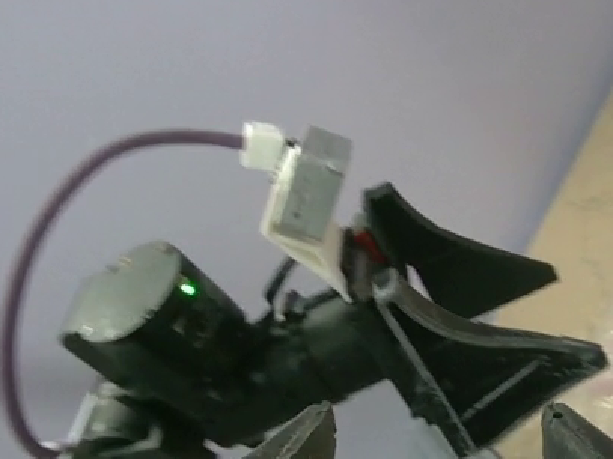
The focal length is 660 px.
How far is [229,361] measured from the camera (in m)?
0.319

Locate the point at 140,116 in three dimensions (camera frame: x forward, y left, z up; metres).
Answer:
(0.706, 0.158, 0.109)

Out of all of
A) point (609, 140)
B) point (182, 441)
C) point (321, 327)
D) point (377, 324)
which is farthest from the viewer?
point (609, 140)

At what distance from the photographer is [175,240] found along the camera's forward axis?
2.409 ft

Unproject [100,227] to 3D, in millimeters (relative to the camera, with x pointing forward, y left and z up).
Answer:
(721, 203, -1)

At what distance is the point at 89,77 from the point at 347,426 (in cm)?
49.4

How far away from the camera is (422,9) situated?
0.723 meters

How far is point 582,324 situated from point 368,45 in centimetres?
37.2

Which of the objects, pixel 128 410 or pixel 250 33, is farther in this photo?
pixel 250 33

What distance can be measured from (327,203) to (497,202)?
0.550m

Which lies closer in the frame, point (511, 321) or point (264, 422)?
point (264, 422)

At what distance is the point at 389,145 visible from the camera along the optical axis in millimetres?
752

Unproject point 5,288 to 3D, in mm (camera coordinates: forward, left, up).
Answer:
(720, 292, -61)

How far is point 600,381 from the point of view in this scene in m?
0.554

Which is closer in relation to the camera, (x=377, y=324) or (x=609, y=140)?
(x=377, y=324)

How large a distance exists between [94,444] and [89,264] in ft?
1.310

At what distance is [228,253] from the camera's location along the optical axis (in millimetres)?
745

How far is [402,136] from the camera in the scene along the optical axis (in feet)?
2.471

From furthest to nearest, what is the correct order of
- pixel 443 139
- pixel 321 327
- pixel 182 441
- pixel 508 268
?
pixel 443 139 → pixel 508 268 → pixel 182 441 → pixel 321 327

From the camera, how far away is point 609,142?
68.9cm

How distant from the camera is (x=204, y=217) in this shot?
2.406 feet

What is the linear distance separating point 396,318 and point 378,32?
0.514 meters

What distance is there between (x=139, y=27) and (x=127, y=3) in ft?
0.074
